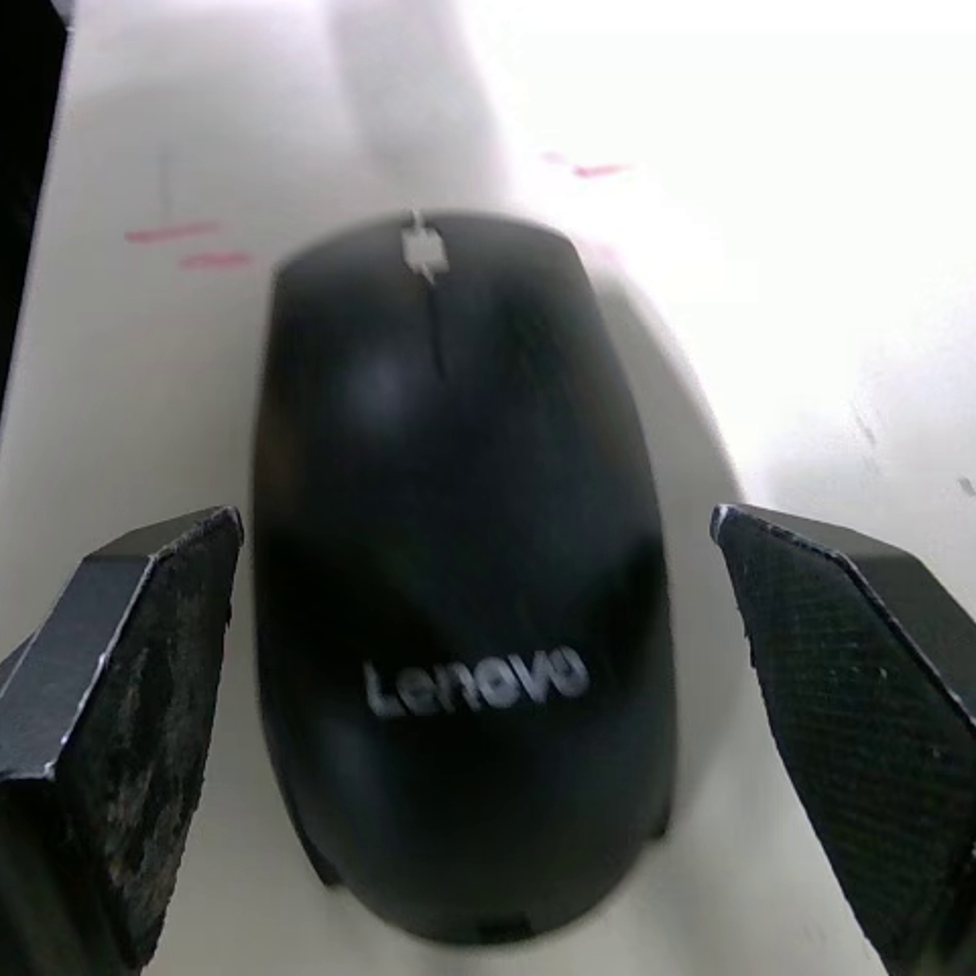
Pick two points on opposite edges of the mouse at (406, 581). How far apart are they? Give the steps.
Physical size ~ 5.5 cm
Edges: (255, 593), (663, 563)
Size in the image = sqrt((663 - 255)**2 + (593 - 563)**2) = 409 px
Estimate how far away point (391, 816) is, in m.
0.09
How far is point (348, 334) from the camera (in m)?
0.12
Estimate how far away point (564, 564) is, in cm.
9.7
